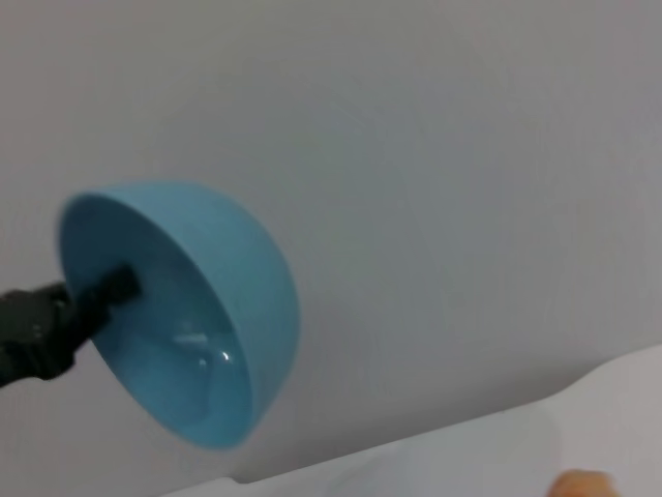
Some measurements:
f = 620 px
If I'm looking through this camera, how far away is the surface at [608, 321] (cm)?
Roughly 44.7 cm.
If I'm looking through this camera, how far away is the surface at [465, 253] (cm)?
Roughly 45.1 cm.
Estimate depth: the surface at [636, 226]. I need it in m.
Roughly 0.410 m.
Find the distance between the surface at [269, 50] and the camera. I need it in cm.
Roughly 42.9 cm.
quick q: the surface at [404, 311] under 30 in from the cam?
Yes.
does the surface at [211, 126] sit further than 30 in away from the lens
No.
